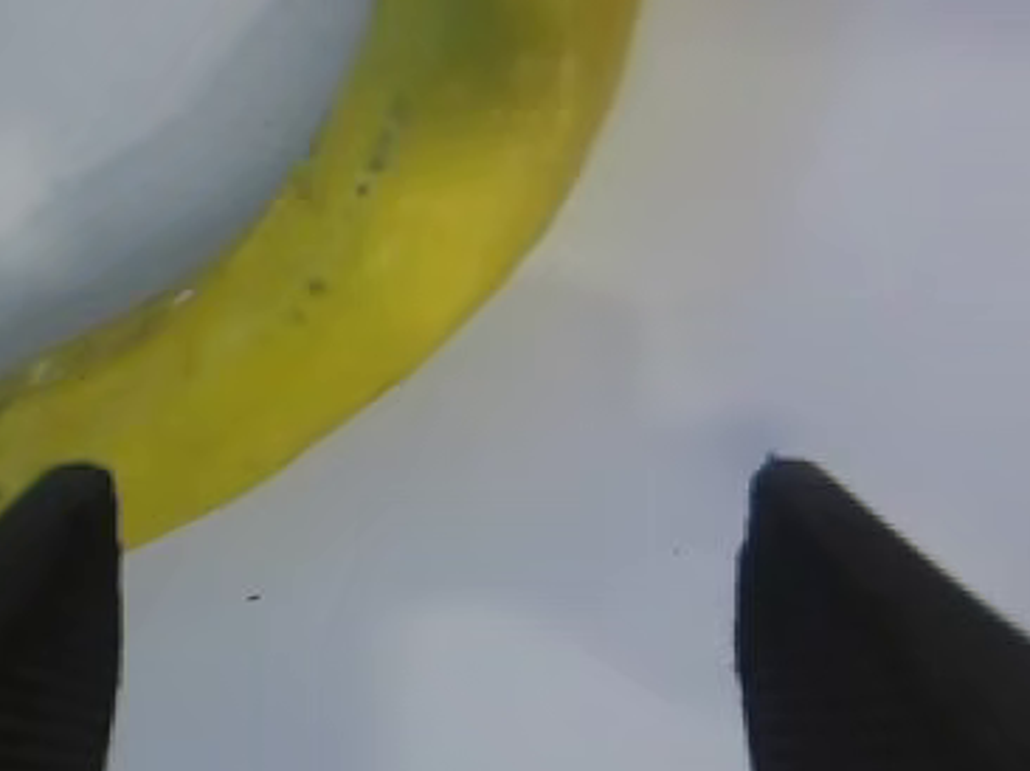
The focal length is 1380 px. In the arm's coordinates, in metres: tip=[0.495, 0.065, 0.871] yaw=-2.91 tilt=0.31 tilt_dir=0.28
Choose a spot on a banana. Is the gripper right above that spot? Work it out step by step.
Banana: at (429, 105)
Going straight down, the gripper lands at: (625, 183)
Offset right in the image ≈ -0.018 m
Offset up in the image ≈ 0.022 m
Image right, in the arm's axes = (cos(yaw), sin(yaw)) = (cos(-2.91), sin(-2.91)) = (-0.973, -0.230)
Image up, in the arm's axes = (-sin(yaw), cos(yaw)) = (0.230, -0.973)
Move = offset right * image right + offset up * image up = -0.018 * (-0.973, -0.230) + 0.022 * (0.230, -0.973) = (0.023, -0.017) m
New position = tip + move = (0.495, 0.065) + (0.023, -0.017) = (0.518, 0.048) m
Length of the move = sqrt(0.023^2 + (-0.017)^2) = 0.029 m
Lined up (within 0.02 m)? 0.029 >= 0.02, so no
